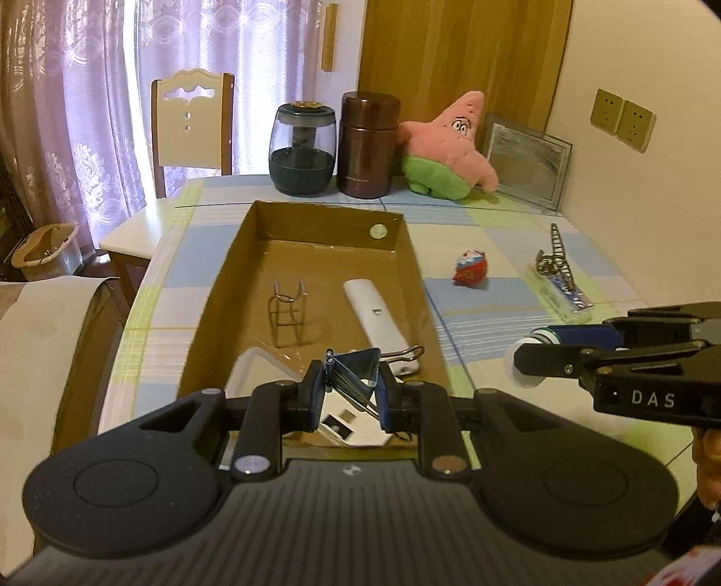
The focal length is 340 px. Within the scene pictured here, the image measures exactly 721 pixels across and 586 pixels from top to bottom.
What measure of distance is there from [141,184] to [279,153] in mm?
1183

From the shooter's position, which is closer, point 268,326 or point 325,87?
point 268,326

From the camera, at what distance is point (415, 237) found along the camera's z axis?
54.0cm

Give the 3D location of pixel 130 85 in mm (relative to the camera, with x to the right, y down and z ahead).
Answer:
(-953, -866, 1024)

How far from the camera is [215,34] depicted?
3.298 feet

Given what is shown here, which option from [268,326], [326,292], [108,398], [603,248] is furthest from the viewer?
[603,248]

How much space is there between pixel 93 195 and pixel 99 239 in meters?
0.262

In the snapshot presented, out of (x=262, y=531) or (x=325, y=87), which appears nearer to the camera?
(x=262, y=531)

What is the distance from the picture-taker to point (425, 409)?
8.6 centimetres

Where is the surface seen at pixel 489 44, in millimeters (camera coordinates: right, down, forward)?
(296, -518, 538)

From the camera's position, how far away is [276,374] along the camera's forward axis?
27.5 cm

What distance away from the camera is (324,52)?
80.5cm

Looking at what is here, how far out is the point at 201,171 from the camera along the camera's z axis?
125.6 centimetres

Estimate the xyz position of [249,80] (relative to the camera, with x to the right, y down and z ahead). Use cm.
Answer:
(-44.0, -89.3, 121.7)

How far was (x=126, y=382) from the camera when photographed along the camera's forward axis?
281 millimetres

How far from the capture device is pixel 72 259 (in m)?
1.286

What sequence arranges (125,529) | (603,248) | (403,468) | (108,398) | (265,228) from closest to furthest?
(125,529) < (403,468) < (108,398) < (265,228) < (603,248)

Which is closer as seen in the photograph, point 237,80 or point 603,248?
point 603,248

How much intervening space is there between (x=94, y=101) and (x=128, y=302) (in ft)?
3.089

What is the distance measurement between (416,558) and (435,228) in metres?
0.566

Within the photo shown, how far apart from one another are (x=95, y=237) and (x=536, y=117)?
1.996m

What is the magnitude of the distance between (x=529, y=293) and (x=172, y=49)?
152.5 centimetres

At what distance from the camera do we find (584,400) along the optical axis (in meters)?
0.315
